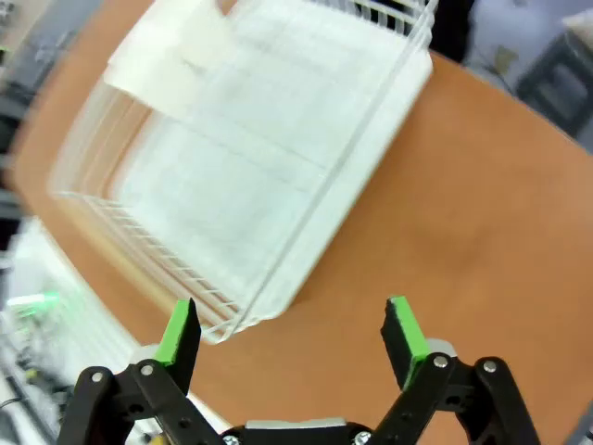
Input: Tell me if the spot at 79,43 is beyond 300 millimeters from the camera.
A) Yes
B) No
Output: A
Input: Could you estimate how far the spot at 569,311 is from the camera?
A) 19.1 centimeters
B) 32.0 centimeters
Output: B
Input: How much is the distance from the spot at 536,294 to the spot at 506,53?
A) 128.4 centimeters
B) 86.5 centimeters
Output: A
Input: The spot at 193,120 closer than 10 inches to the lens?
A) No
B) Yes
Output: A
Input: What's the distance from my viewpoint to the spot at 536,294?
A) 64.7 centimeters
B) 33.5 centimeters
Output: B
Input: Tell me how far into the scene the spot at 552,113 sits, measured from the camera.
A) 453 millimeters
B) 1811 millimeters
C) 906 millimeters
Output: C
